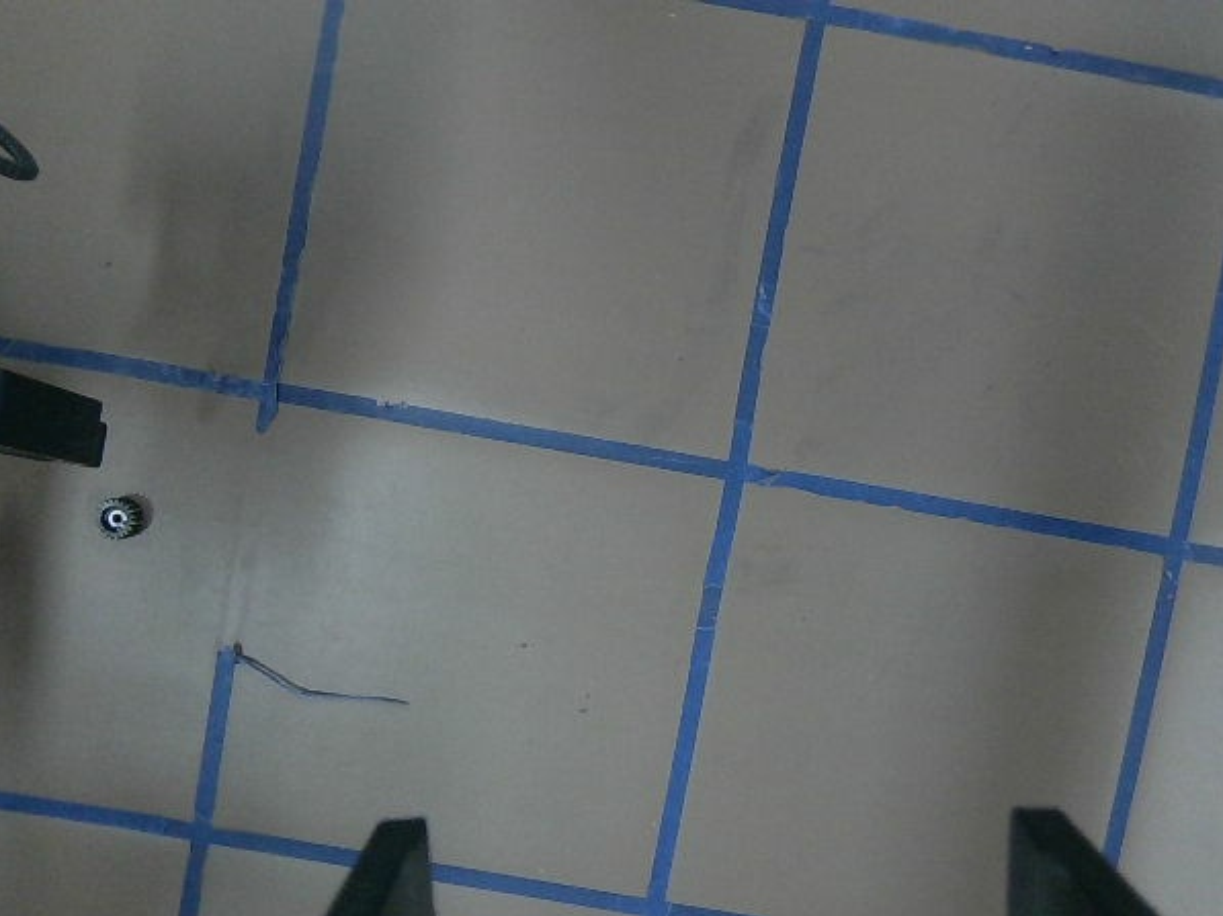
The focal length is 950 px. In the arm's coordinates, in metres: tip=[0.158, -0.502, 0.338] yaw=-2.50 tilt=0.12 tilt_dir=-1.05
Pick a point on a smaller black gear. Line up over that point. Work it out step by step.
Smaller black gear: at (121, 517)
Going straight down, the gripper lands at: (660, 605)
Error right in the picture: about -0.277 m
Error up in the picture: about 0.054 m
Picture right, in the arm's axes = (cos(yaw), sin(yaw)) = (cos(-2.50), sin(-2.50)) = (-0.801, -0.598)
Picture up, in the arm's axes = (-sin(yaw), cos(yaw)) = (0.598, -0.801)
Move = error right * picture right + error up * picture up = -0.277 * (-0.801, -0.598) + 0.054 * (0.598, -0.801) = (0.254, 0.122) m
Target = tip + move = (0.158, -0.502) + (0.254, 0.122) = (0.412, -0.380) m
Length of the move = sqrt(0.254^2 + 0.122^2) = 0.282 m
Lined up to begin with (within 0.02 m)? 0.282 >= 0.02, so no
